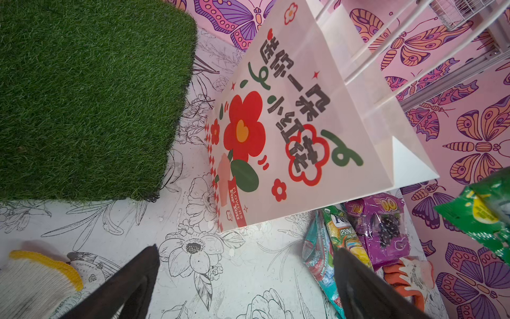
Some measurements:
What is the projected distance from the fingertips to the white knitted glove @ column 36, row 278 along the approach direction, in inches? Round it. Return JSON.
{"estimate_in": 2}

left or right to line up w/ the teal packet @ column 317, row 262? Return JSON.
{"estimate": "right"}

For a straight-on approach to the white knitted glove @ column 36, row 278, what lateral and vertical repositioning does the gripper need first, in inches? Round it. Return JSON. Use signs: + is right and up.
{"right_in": -9, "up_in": -4}

